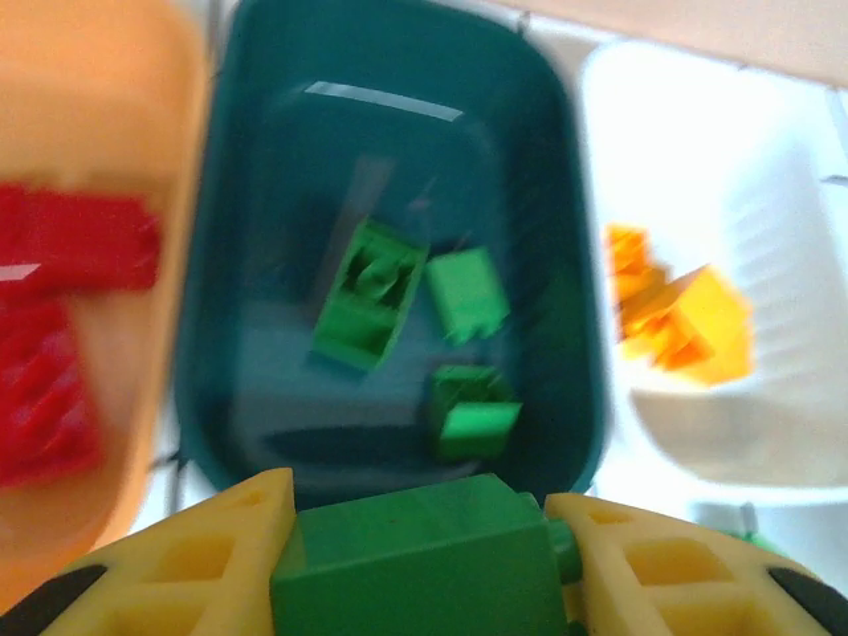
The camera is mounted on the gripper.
If both were the same real size, which would look bigger in the photo: the green lego @ (372, 292) or the green plastic block @ (445, 559)? Answer: The green plastic block
If a photographer sorted just the green lego @ (372, 292) and the green plastic block @ (445, 559) into near and far layers, would the green lego @ (372, 292) go in the background or the foreground? Answer: The background
